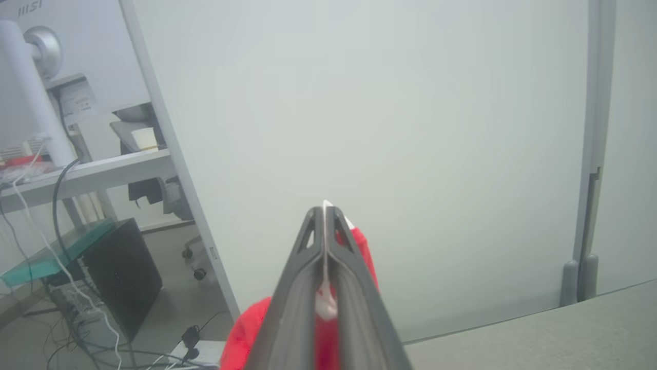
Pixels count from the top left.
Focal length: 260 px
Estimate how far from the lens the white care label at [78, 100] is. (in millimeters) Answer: It's 514mm away.
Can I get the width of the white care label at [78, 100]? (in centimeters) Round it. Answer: Something like 7cm.
